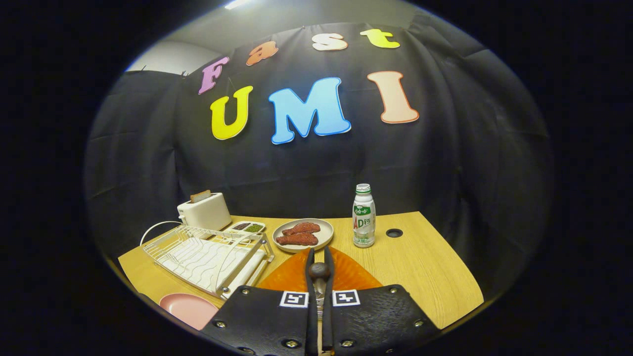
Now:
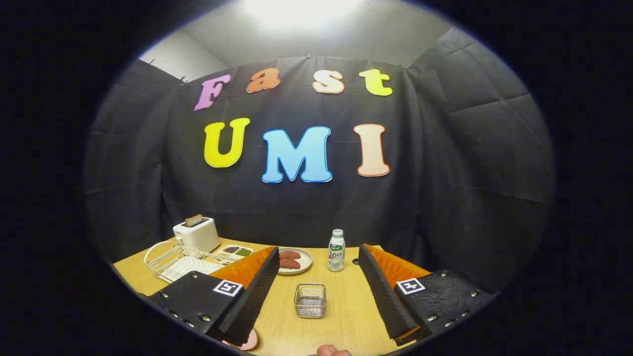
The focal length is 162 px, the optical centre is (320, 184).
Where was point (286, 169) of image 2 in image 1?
[297, 125]
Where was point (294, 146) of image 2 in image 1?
[303, 101]
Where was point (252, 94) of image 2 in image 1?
[253, 65]
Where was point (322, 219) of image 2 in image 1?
[345, 180]
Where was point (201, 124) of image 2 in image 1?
[206, 104]
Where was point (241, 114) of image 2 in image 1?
[243, 84]
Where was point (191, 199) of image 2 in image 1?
[204, 179]
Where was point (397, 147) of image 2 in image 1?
[421, 91]
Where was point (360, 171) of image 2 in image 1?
[383, 118]
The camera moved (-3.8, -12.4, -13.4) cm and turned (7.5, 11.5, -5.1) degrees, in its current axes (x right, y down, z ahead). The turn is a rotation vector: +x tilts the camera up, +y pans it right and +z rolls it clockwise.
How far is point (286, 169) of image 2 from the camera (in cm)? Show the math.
Same point in image 1: (297, 125)
Lens distortion: too large to triangulate
Depth by eye: about 77.8 cm
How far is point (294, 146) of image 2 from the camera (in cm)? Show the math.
Same point in image 1: (303, 101)
Lens distortion: too large to triangulate
Depth by eye: about 77.3 cm
